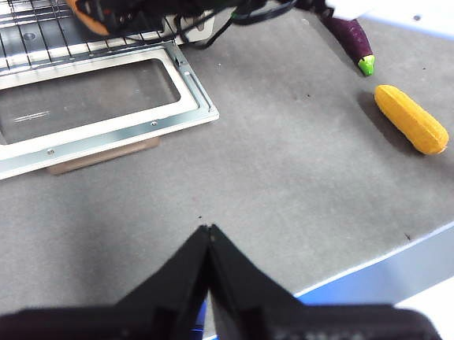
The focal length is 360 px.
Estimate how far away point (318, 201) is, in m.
0.47
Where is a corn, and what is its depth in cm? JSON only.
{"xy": [421, 128], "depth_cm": 51.6}
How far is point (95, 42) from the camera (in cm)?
49.4
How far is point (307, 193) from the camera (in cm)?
47.5
